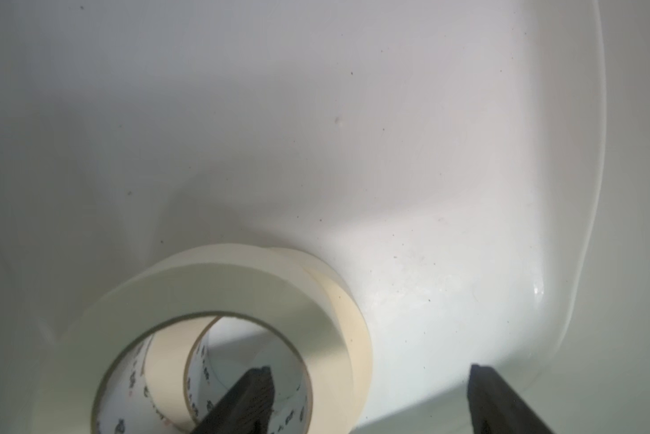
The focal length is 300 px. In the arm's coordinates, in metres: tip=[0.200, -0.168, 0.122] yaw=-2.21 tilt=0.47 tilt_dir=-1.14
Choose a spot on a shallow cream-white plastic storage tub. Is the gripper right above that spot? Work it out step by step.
Shallow cream-white plastic storage tub: at (356, 107)
Going straight down, the gripper lands at: (347, 334)
Error right in the picture ~ 0.019 m
Error up in the picture ~ 0.107 m
Picture right, in the arm's axes = (cos(yaw), sin(yaw)) = (cos(-2.21), sin(-2.21)) = (-0.597, -0.803)
Picture up, in the arm's axes = (-sin(yaw), cos(yaw)) = (0.803, -0.597)
Move = error right * picture right + error up * picture up = 0.019 * (-0.597, -0.803) + 0.107 * (0.803, -0.597) = (0.075, -0.079) m
Goal = tip + move = (0.200, -0.168) + (0.075, -0.079) = (0.275, -0.247) m
Length of the move = sqrt(0.075**2 + (-0.079)**2) = 0.109 m
Lined up (within 0.02 m)? 0.109 >= 0.02, so no
